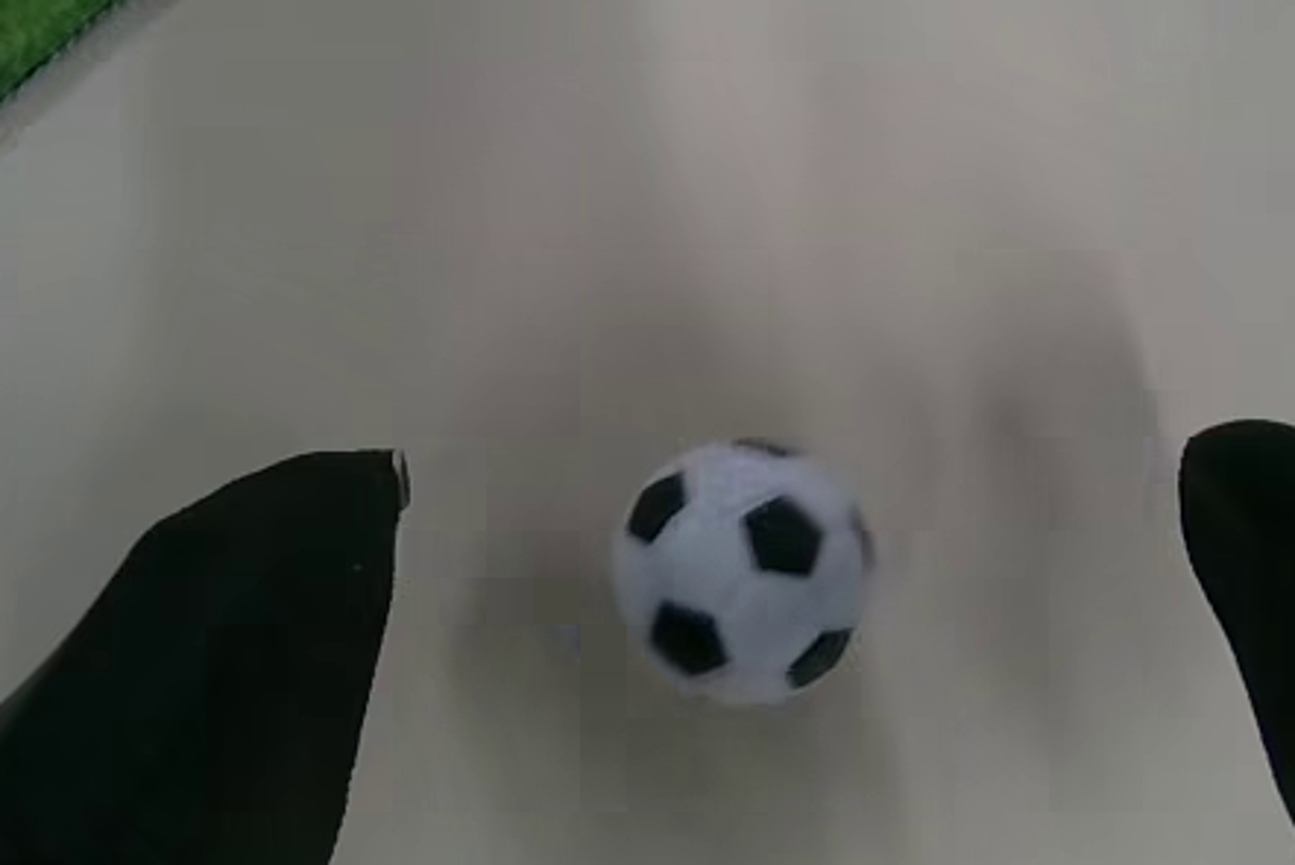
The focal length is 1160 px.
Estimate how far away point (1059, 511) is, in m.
0.12
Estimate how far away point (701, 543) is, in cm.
9.7
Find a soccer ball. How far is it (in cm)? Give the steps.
Location: (739, 573)
Opposite edges: (613, 571), (874, 571)
Apparent span = 874 - 613 = 261 px
Actual span ≈ 2.3 cm
Depth = focal length * actual span / apparent span = 1160 * 2.3 / 261 = 10.2 cm
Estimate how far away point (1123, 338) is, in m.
0.12
